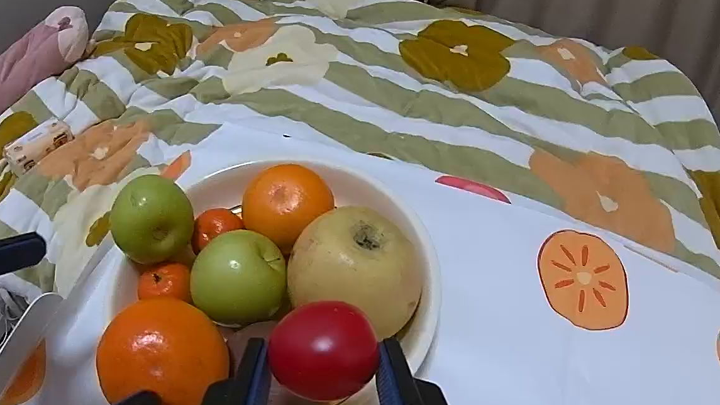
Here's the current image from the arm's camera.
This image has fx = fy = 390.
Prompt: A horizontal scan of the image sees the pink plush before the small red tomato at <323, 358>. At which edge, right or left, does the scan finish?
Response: right

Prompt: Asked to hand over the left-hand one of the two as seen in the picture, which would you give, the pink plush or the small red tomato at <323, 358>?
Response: the pink plush

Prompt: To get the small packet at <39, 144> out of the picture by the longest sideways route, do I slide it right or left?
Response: right

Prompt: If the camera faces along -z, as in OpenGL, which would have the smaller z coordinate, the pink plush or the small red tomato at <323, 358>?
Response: the pink plush

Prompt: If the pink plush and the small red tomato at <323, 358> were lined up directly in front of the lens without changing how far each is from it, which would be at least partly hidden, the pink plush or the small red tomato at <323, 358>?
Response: the pink plush

